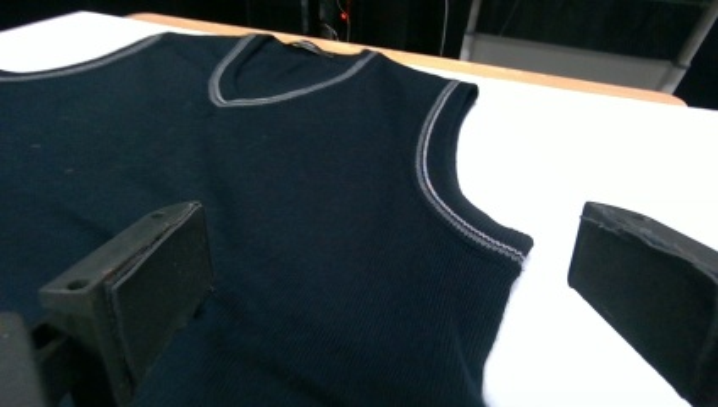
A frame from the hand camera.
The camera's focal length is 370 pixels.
What depth would a depth sensor at the camera report for the spot at pixel (x=480, y=182)? -> ~24.2 cm.
what depth is the spot at pixel (x=56, y=50) at -> ~40.8 cm.
How far is the spot at pixel (x=271, y=129) located from the spot at pixel (x=280, y=173)? -> ~5.9 cm.
Say the depth of the spot at pixel (x=280, y=173). -> ~23.1 cm.
Need the closer of the spot at pixel (x=271, y=129) and the spot at pixel (x=107, y=61) to the camera. -> The spot at pixel (x=271, y=129).
does the camera sit more than 12 cm from the spot at pixel (x=310, y=195) -> Yep.
